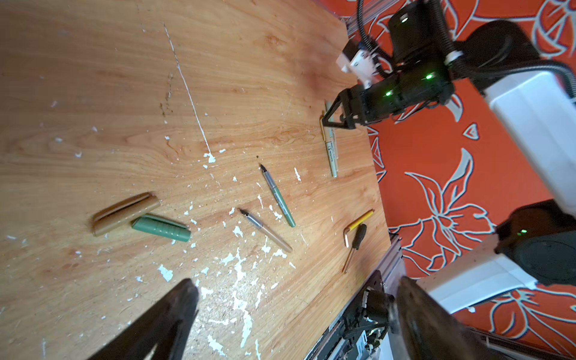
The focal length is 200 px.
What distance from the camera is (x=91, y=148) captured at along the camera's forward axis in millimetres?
202

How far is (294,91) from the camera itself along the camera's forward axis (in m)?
0.437

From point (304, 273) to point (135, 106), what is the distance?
1.171 ft

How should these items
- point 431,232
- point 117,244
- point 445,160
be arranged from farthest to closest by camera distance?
point 431,232
point 445,160
point 117,244

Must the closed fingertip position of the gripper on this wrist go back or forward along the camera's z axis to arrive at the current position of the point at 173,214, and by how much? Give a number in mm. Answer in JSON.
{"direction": "forward", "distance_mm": 151}

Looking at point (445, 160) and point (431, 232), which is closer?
point (445, 160)

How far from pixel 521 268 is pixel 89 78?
1.895 feet

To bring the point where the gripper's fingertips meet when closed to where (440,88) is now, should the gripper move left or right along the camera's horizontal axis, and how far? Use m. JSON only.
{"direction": "right", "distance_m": 0.212}

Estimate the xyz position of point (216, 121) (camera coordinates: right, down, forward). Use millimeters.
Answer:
(-114, -72, 301)

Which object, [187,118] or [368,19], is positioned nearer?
[187,118]

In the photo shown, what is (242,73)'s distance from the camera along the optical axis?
0.346 m

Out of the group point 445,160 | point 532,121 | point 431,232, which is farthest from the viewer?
point 431,232

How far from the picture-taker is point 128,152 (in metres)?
0.223

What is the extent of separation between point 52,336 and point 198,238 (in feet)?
0.430

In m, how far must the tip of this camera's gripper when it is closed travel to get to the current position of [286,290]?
0.290

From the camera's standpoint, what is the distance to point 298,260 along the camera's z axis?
1.245 feet

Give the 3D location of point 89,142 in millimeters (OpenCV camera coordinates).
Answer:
(-204, -28, 202)

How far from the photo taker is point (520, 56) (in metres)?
0.228

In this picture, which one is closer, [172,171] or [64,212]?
[64,212]

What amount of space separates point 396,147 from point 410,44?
0.463m

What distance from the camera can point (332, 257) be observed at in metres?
0.451

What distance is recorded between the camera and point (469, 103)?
21.91 inches

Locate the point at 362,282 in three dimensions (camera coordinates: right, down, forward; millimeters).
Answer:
(182, 265, 526)

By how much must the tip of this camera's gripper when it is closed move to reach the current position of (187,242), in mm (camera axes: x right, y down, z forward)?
(-131, 30, 157)

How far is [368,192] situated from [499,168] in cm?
33.5

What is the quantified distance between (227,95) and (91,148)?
180mm

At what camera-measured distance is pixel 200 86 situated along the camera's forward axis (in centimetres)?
29.1
